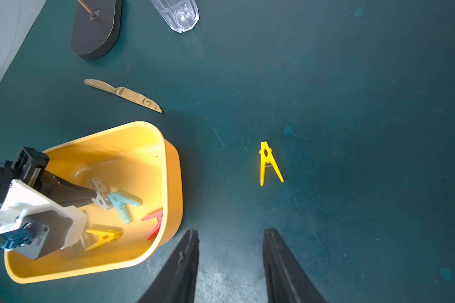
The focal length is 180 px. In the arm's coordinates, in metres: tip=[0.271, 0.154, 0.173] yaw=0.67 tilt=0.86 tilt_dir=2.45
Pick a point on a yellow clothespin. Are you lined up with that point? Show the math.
Yellow clothespin: at (267, 158)
Going straight down, the gripper lands at: (256, 228)
Error right in the image ~ 0.021 m
Error up in the image ~ 0.084 m
Image right, in the arm's axes = (cos(yaw), sin(yaw)) = (cos(0.67), sin(0.67)) = (0.784, 0.621)
Image up, in the arm's axes = (-sin(yaw), cos(yaw)) = (-0.621, 0.784)
Move = error right * image right + error up * image up = 0.021 * (0.784, 0.621) + 0.084 * (-0.621, 0.784) = (-0.036, 0.079) m
New position = tip + move = (0.271, 0.154) + (-0.036, 0.079) = (0.235, 0.233) m
Length of the move = sqrt((-0.036)**2 + 0.079**2) = 0.087 m
Lined up (within 0.02 m)? 0.087 >= 0.02, so no
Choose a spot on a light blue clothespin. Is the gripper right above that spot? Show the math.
Light blue clothespin: at (119, 199)
Going straight down, the gripper lands at: (256, 228)
Error right in the image ~ -0.212 m
Error up in the image ~ 0.034 m
Image right, in the arm's axes = (cos(yaw), sin(yaw)) = (cos(0.67), sin(0.67)) = (0.784, 0.621)
Image up, in the arm's axes = (-sin(yaw), cos(yaw)) = (-0.621, 0.784)
Move = error right * image right + error up * image up = -0.212 * (0.784, 0.621) + 0.034 * (-0.621, 0.784) = (-0.187, -0.105) m
New position = tip + move = (0.271, 0.154) + (-0.187, -0.105) = (0.084, 0.049) m
Length of the move = sqrt((-0.187)**2 + (-0.105)**2) = 0.214 m
Lined up (within 0.02 m)? 0.214 >= 0.02, so no
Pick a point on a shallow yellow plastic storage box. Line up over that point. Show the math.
Shallow yellow plastic storage box: at (128, 155)
Going straight down, the gripper lands at: (256, 228)
Error right in the image ~ -0.214 m
Error up in the image ~ 0.103 m
Image right, in the arm's axes = (cos(yaw), sin(yaw)) = (cos(0.67), sin(0.67)) = (0.784, 0.621)
Image up, in the arm's axes = (-sin(yaw), cos(yaw)) = (-0.621, 0.784)
Move = error right * image right + error up * image up = -0.214 * (0.784, 0.621) + 0.103 * (-0.621, 0.784) = (-0.232, -0.052) m
New position = tip + move = (0.271, 0.154) + (-0.232, -0.052) = (0.039, 0.102) m
Length of the move = sqrt((-0.232)**2 + (-0.052)**2) = 0.238 m
Lined up already (within 0.02 m)? 0.238 >= 0.02, so no
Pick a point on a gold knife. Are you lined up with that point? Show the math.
Gold knife: at (121, 91)
Going straight down, the gripper lands at: (256, 228)
Error right in the image ~ -0.259 m
Error up in the image ~ 0.232 m
Image right, in the arm's axes = (cos(yaw), sin(yaw)) = (cos(0.67), sin(0.67)) = (0.784, 0.621)
Image up, in the arm's axes = (-sin(yaw), cos(yaw)) = (-0.621, 0.784)
Move = error right * image right + error up * image up = -0.259 * (0.784, 0.621) + 0.232 * (-0.621, 0.784) = (-0.347, 0.021) m
New position = tip + move = (0.271, 0.154) + (-0.347, 0.021) = (-0.076, 0.175) m
Length of the move = sqrt((-0.347)**2 + 0.021**2) = 0.348 m
Lined up (within 0.02 m)? 0.348 >= 0.02, so no
